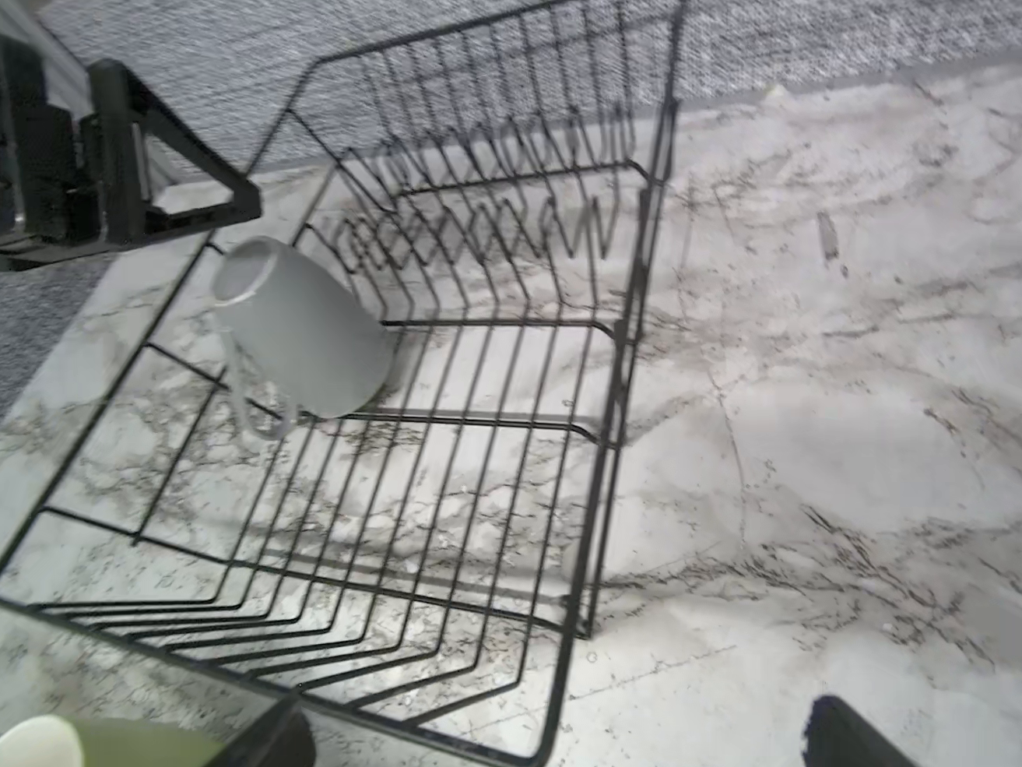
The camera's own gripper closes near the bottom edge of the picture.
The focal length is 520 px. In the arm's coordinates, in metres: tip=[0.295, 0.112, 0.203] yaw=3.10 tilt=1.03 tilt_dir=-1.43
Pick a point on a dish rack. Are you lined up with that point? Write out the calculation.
Dish rack: pixel (366, 565)
Where the gripper would land if it went straight down: (673, 762)
Error right in the image ≈ -0.197 m
Error up in the image ≈ 0.108 m
Image right, in the arm's axes = (cos(yaw), sin(yaw)) = (cos(3.10), sin(3.10)) = (-0.999, 0.042)
Image up, in the arm's axes = (-sin(yaw), cos(yaw)) = (-0.042, -0.999)
Move = error right × image right + error up × image up = -0.197 × (-0.999, 0.042) + 0.108 × (-0.042, -0.999) = (0.192, -0.116) m
New position = tip + move = (0.295, 0.112) + (0.192, -0.116) = (0.487, -0.004) m
Distance to move = √(0.192² + (-0.116)²) = 0.224 m
Lined up (within 0.02 m)? 0.224 ≥ 0.02, so no
